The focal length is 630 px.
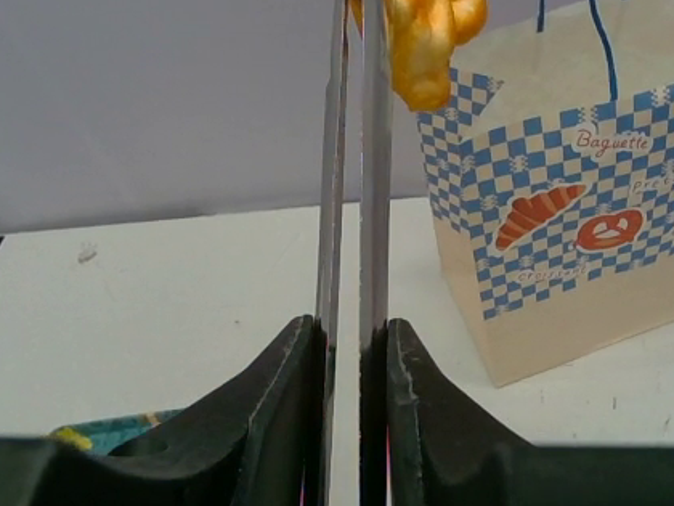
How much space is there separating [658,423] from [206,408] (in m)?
0.537

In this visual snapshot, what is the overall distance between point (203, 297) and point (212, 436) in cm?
68.4

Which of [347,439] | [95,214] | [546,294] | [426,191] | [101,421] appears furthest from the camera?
[95,214]

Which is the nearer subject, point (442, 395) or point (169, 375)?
point (442, 395)

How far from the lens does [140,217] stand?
0.872 metres

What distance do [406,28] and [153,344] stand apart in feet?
1.992

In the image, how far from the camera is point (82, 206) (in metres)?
0.865

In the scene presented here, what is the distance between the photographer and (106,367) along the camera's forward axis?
71.7cm

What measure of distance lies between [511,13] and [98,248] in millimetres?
589

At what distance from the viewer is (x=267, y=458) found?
2.99 inches

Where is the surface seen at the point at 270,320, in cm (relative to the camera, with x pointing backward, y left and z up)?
(-70.2, 7.3, -7.5)

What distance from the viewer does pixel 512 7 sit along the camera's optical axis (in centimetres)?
58.6

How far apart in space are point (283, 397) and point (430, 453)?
3.1 centimetres

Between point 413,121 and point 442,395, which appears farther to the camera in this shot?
point 413,121

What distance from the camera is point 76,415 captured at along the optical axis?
0.685 m

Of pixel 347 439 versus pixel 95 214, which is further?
pixel 95 214

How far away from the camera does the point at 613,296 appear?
1.731 feet

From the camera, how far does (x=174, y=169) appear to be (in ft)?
2.611

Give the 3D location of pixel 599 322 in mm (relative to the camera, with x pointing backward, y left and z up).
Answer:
(-548, -235, -62)

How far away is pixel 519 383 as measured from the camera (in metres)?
0.580

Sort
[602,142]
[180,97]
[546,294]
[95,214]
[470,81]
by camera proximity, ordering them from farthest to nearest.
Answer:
[95,214] → [180,97] → [546,294] → [470,81] → [602,142]

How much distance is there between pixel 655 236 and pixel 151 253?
595 millimetres

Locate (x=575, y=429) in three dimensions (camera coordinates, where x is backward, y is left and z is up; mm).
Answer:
(-537, -210, -156)
